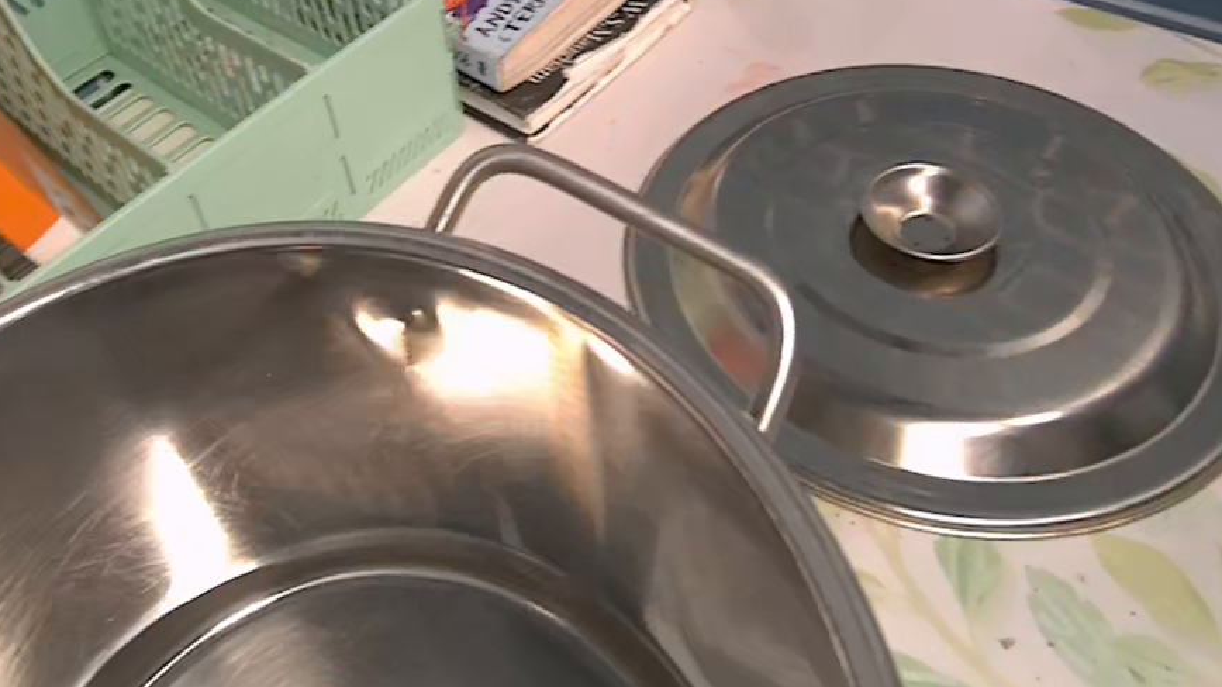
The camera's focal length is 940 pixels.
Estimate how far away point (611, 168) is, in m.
0.50
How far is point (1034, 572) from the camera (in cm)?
34.0
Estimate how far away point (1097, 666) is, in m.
0.32
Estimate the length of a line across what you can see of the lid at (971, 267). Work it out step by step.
Actual size ≈ 24.1 cm
Edge pixels: (867, 68), (1107, 524)
Size in pixels = √((1107 − 867)² + (524 − 68)²) = 515 px
